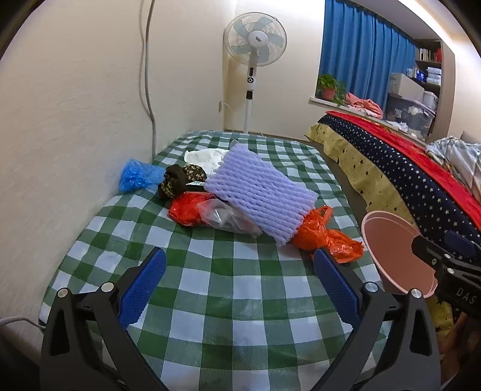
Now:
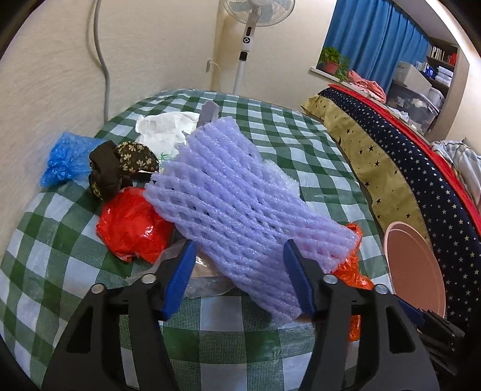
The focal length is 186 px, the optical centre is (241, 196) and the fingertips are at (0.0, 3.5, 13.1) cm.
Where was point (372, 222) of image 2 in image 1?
[348, 208]
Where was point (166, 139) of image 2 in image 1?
[206, 165]
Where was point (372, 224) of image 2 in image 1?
[347, 209]
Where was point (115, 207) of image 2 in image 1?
[181, 200]
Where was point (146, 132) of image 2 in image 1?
[191, 161]
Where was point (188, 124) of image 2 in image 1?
[217, 156]
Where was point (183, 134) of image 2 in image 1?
[216, 162]
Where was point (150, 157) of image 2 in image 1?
[203, 173]
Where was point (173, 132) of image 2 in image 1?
[210, 161]
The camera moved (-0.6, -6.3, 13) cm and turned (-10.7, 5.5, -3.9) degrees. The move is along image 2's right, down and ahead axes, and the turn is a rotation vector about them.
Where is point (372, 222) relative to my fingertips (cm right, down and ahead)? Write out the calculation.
In image 1: (348, 208)
Lens distortion: too large to triangulate
Estimated depth ≈ 21.5 cm
Right of the camera ≈ 18.8 cm
Down from the camera ≈ 3.6 cm
Offset = (right, down, depth) − fingertips = (18.8, 3.6, 21.5) − (0.0, 3.5, 13.1) = (18.8, 0.1, 8.4) cm
Between the fingers? no
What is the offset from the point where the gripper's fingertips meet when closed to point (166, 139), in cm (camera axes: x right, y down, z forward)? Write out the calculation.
In image 1: (206, 165)
Lens distortion: too large to triangulate
Estimated depth ≈ 20.0 cm
Right of the camera ≈ -8.8 cm
Down from the camera ≈ -6.8 cm
Offset = (right, down, depth) − fingertips = (-8.8, -6.8, 20.0) − (0.0, 3.5, 13.1) = (-8.8, -10.3, 6.9) cm
Between the fingers? no
